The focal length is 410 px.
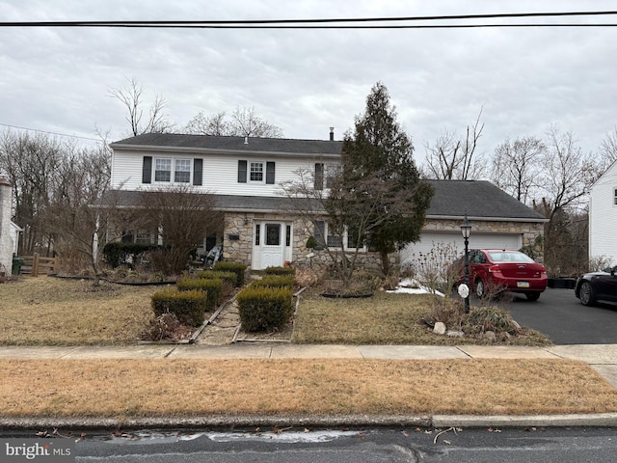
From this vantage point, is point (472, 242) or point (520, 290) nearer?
point (520, 290)

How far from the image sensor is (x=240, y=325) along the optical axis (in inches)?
316

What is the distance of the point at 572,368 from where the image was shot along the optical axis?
559 centimetres

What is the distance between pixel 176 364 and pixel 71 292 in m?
7.38

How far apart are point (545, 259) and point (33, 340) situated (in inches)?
761

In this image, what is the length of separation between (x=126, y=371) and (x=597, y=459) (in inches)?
201

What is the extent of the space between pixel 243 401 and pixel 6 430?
2.21 metres

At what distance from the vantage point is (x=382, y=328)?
25.8 ft

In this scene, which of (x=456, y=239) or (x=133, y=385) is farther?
(x=456, y=239)

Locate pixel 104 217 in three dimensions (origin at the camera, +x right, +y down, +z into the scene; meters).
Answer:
(-6.13, -0.42, 12.24)

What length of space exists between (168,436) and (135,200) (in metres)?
13.2

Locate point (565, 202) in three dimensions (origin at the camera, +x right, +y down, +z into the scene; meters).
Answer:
(17.86, -2.04, 28.33)

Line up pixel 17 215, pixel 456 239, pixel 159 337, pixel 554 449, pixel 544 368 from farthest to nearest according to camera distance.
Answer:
pixel 17 215 → pixel 456 239 → pixel 159 337 → pixel 544 368 → pixel 554 449

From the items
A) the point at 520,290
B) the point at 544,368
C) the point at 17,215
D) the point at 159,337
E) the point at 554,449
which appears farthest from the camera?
the point at 17,215

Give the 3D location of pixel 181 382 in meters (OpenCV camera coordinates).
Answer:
(-1.52, 1.80, 4.87)

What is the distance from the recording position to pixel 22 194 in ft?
96.8

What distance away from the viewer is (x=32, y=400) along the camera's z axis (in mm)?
4254

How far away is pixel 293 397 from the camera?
4395mm

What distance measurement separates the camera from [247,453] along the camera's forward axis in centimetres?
347

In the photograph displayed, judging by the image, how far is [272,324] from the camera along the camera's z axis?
7.77m

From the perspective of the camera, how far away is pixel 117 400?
4.28 meters

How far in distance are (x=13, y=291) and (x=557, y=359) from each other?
1342cm
